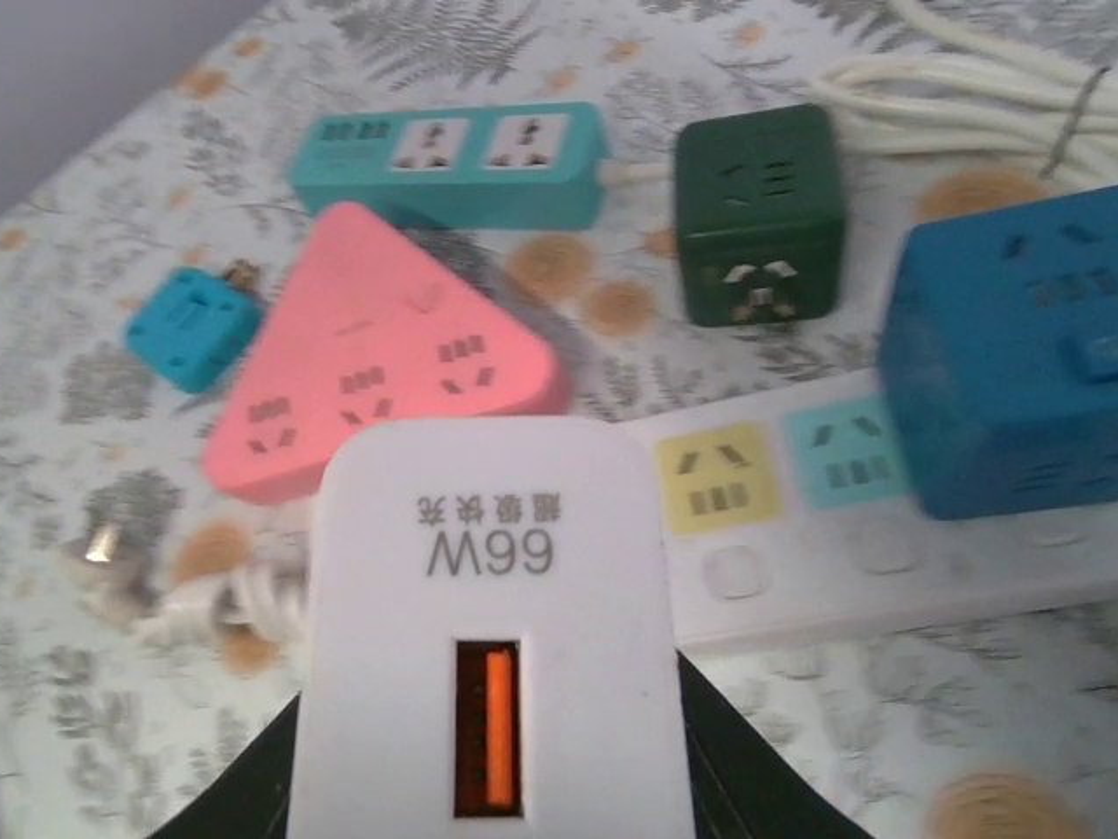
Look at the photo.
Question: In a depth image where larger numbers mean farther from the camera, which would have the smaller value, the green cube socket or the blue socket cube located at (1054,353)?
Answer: the blue socket cube

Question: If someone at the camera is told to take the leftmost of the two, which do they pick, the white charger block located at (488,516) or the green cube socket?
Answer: the white charger block

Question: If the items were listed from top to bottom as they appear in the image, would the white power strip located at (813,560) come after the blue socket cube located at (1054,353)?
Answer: yes

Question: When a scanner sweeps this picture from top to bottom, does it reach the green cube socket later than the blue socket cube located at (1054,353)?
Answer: no

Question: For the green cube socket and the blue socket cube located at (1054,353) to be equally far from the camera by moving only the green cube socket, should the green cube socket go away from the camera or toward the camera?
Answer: toward the camera

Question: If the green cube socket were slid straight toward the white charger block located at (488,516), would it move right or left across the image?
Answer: left

